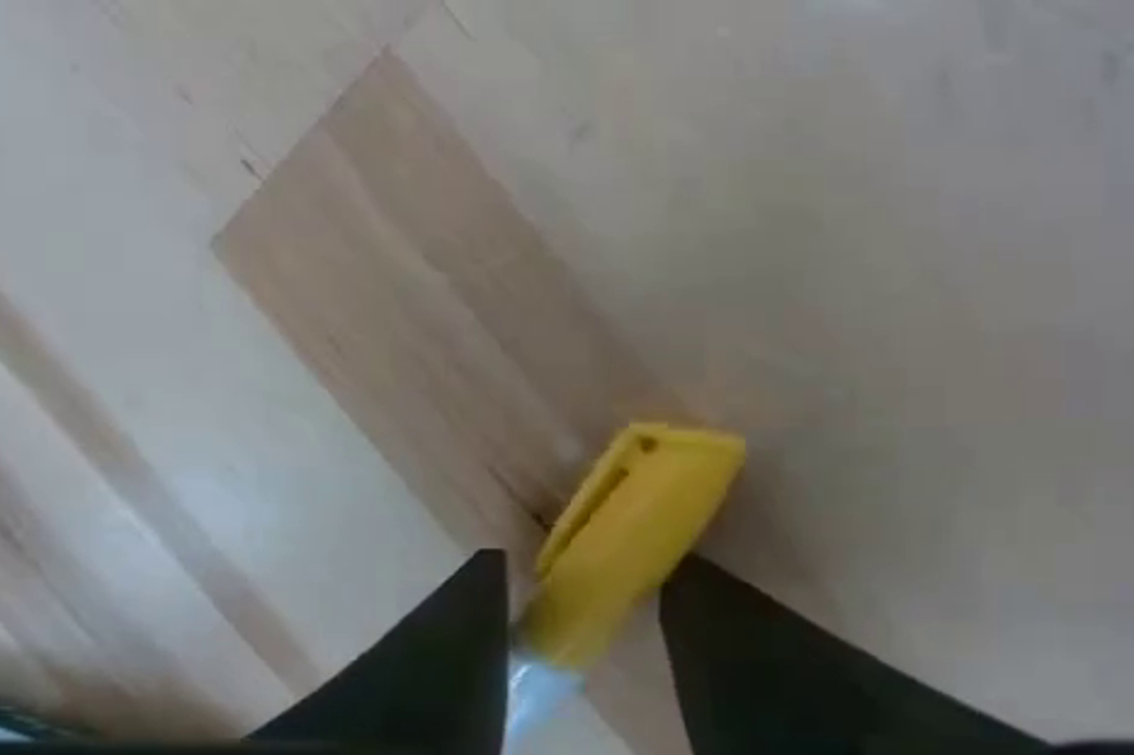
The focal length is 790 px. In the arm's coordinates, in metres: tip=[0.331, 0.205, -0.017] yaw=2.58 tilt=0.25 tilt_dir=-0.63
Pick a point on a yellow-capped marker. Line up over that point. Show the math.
Yellow-capped marker: pixel (632, 508)
Where the gripper would land: (591, 574)
Offset right in the image ≈ 0.006 m
Offset up in the image ≈ 0.017 m
Image right, in the arm's axes = (cos(yaw), sin(yaw)) = (cos(2.58), sin(2.58)) = (-0.846, 0.533)
Image up, in the arm's axes = (-sin(yaw), cos(yaw)) = (-0.533, -0.846)
Move = offset right × image right + offset up × image up = 0.006 × (-0.846, 0.533) + 0.017 × (-0.533, -0.846) = (-0.014, -0.011) m
New position = tip + move = (0.331, 0.205) + (-0.014, -0.011) = (0.317, 0.194) m
Distance to move = √((-0.014)² + (-0.011)²) = 0.018 m
Lined up already (within 0.02 m)? 0.018 < 0.02, so yes
